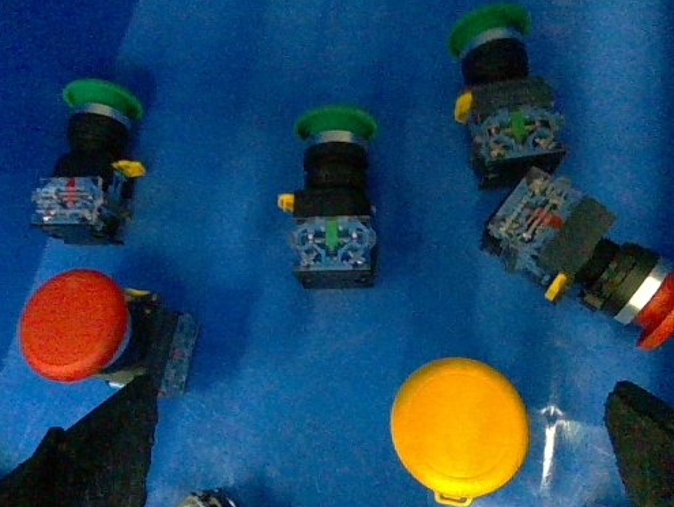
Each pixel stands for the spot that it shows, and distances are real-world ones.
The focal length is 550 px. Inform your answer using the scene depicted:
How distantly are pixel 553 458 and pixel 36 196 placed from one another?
0.235m

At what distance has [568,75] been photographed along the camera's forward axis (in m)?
0.259

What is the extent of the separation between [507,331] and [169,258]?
0.150 metres

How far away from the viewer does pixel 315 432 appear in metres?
0.213

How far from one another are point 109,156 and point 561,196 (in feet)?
0.631

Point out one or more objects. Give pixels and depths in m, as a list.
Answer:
- yellow button (459, 425): 0.141 m
- red button (72, 325): 0.170 m

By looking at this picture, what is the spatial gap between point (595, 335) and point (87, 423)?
194 millimetres

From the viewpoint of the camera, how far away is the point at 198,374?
0.225m

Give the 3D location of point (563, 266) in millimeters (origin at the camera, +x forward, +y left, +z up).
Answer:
(192, -79, -5)

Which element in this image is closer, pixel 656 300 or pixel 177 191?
pixel 656 300

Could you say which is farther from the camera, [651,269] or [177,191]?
[177,191]

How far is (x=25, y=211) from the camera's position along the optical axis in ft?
0.780

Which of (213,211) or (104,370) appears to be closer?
(104,370)

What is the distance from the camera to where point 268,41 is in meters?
0.291

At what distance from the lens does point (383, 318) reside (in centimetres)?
22.6

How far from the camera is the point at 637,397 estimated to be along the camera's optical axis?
0.306ft

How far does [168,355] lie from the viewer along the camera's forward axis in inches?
8.08

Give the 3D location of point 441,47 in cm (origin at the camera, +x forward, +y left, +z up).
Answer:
(27.7, -5.2, 10.3)
